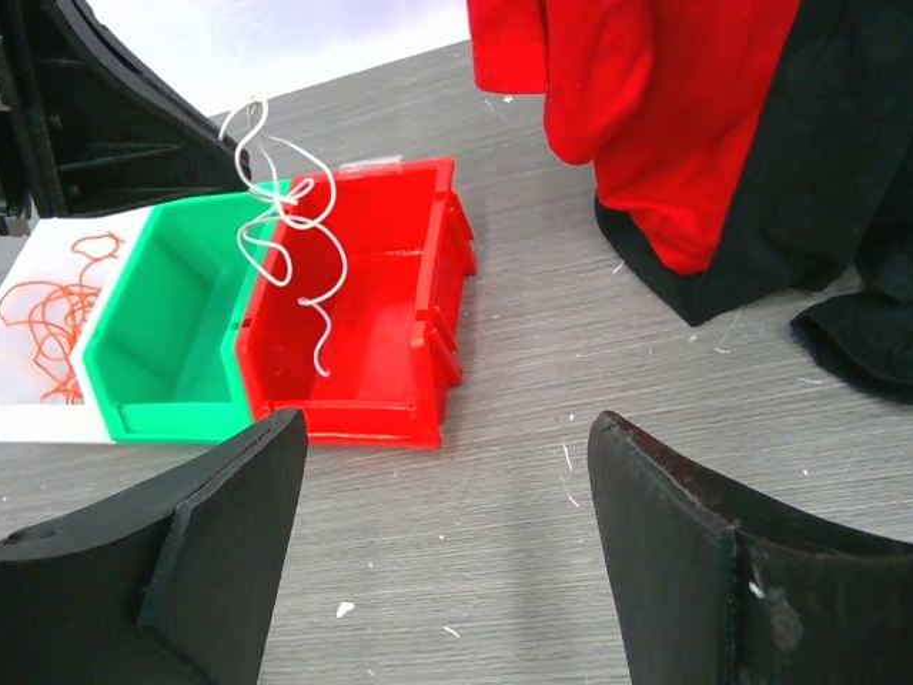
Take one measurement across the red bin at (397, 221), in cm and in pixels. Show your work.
Real size ≈ 18.3 cm
Edge pixels: (338, 443), (374, 167)
Size in the image = √((374 − 338)² + (443 − 167)²) = 278 px
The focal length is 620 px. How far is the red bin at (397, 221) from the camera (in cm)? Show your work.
Depth = focal length × real size / size in the image = 620 × 18.3 / 278 = 40.8 cm
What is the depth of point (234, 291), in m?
0.505
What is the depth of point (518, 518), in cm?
34.7
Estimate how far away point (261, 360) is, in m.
0.376
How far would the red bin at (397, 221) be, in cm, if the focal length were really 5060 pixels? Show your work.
Depth = focal length × real size / size in the image = 5060 × 18.3 / 278 = 333.1 cm
